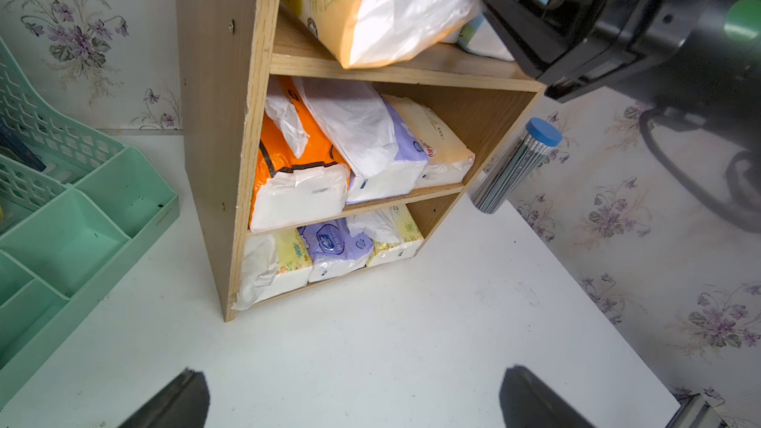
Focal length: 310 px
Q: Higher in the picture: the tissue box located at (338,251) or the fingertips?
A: The tissue box located at (338,251) is higher in the picture.
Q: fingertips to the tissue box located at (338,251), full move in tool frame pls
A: It's 2.4 cm left, 15.8 cm down and 29.5 cm forward in the gripper's frame.
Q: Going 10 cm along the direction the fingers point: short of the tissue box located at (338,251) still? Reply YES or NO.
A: YES
